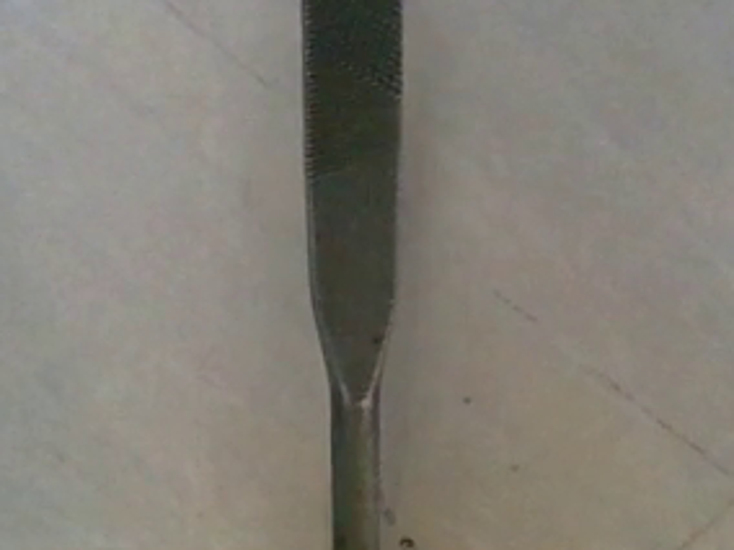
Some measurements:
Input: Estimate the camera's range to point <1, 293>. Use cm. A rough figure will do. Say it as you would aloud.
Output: nine centimetres
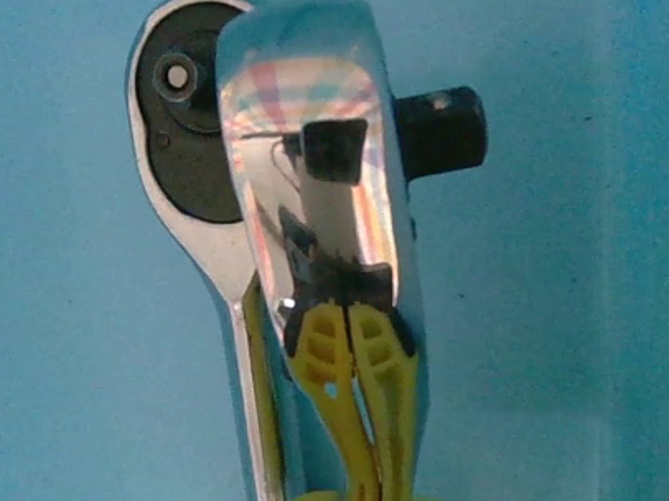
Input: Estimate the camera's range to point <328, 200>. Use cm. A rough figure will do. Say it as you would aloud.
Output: six centimetres
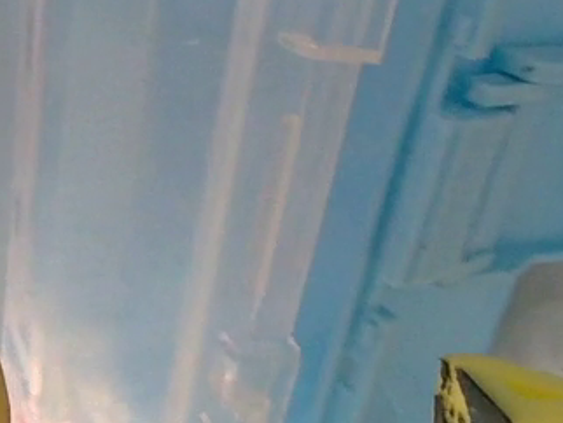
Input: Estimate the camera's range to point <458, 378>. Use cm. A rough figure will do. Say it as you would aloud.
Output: nine centimetres
